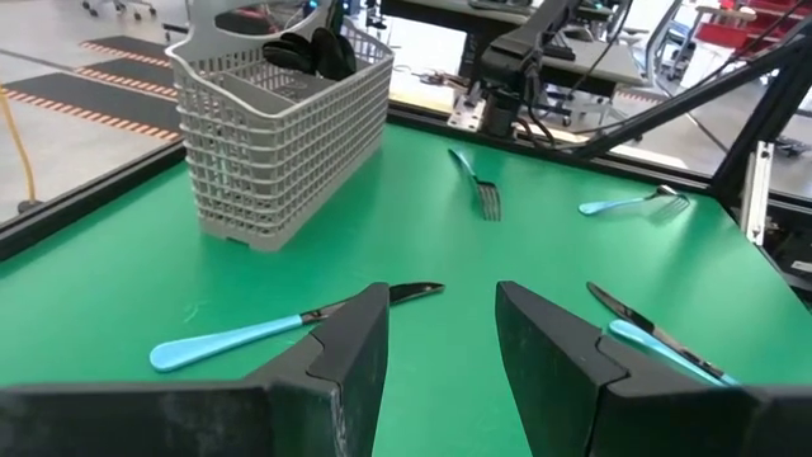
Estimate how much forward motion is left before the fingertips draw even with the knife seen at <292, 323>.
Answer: ~17.9 centimetres
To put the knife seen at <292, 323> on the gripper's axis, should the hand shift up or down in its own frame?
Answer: down
